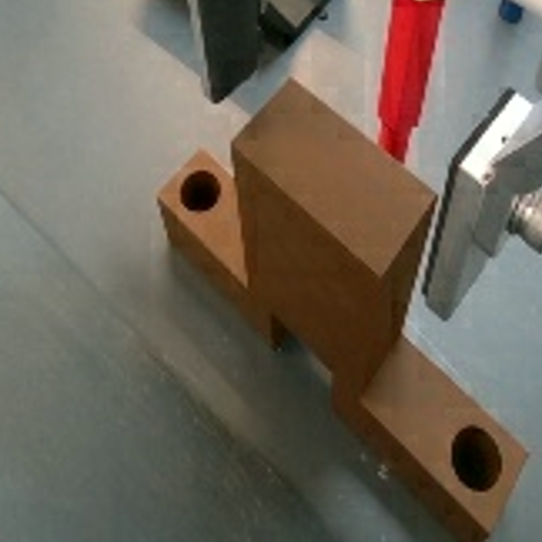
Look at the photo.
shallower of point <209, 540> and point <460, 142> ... point <209, 540>
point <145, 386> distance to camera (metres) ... 0.220
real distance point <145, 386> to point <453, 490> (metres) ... 0.126
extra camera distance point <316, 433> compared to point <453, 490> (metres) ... 0.043
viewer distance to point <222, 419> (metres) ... 0.237
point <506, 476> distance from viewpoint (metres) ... 0.190
